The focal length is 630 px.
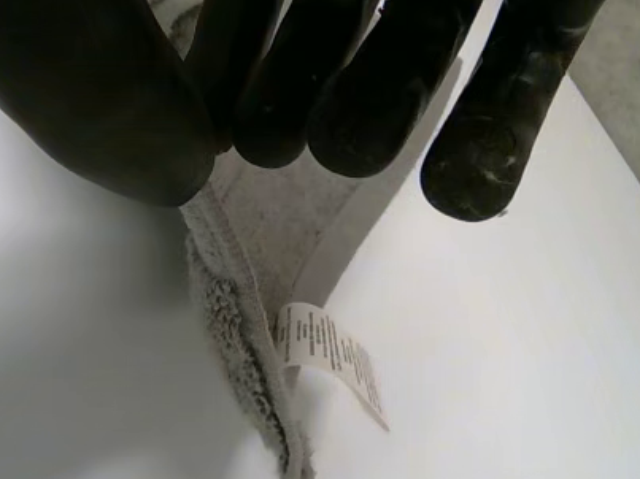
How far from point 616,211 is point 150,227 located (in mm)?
489

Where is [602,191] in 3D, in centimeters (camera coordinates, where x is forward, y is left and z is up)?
(59.2, -25.8, 4.5)

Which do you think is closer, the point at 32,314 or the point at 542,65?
the point at 542,65

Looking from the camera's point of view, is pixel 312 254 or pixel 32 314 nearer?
pixel 32 314

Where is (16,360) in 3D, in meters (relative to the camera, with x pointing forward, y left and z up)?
(0.190, 0.095, -0.038)

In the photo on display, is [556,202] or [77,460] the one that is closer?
[77,460]

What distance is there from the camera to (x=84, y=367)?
7.94 inches

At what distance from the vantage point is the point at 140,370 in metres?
0.21

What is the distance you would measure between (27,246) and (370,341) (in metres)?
0.17

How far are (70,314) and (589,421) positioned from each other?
0.33m

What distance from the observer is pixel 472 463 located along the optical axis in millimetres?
316

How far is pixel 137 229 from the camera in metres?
0.23

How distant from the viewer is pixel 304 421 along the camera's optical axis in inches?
10.41

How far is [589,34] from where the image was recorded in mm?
672

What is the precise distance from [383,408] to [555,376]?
0.15 metres

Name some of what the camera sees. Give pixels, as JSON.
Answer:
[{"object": "small white label", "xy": [332, 359]}]

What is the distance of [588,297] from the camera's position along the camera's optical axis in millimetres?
469

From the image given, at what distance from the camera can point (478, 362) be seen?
35.3 centimetres
